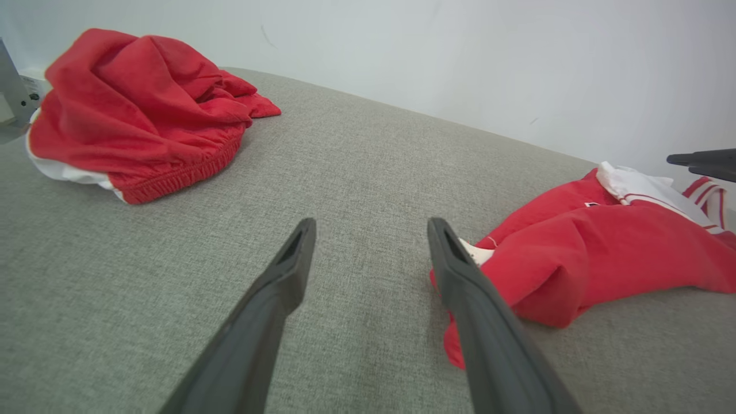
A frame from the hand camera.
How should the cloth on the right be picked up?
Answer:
Pinch a raised fold, then lift gently
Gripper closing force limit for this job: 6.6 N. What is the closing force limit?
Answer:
The gripper's closing force limit is 6.6 N.
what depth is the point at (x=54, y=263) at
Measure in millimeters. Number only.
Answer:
142
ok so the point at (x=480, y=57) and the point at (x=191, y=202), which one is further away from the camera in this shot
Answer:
point at (x=480, y=57)
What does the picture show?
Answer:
Two crumpled pieces of red and white clothing lie on a grey surface in front of a gripper's dark jaws, with a pale wall behind.
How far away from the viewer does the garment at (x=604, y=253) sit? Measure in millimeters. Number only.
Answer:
187
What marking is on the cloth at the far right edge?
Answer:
Red and white stripes
